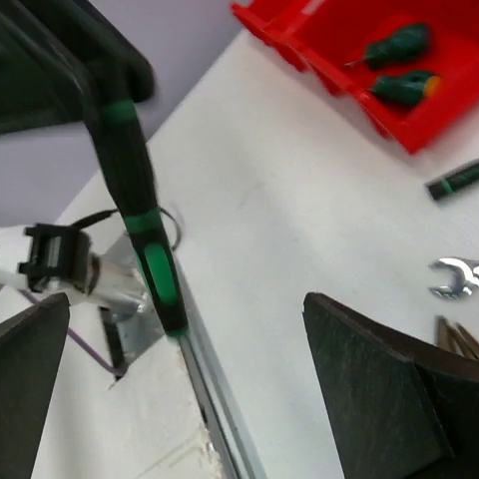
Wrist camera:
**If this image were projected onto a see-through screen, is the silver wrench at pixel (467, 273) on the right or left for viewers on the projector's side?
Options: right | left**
right

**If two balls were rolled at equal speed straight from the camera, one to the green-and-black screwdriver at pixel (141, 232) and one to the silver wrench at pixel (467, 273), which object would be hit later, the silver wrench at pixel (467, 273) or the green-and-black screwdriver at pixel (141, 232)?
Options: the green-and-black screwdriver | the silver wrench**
the silver wrench

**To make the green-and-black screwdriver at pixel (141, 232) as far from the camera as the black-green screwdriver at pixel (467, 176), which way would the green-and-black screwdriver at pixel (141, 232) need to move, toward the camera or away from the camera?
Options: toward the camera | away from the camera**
away from the camera

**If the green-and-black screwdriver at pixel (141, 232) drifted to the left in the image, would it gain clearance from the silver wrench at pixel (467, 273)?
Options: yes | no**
yes

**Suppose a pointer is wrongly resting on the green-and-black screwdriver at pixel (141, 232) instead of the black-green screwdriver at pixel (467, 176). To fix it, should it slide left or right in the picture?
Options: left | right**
right

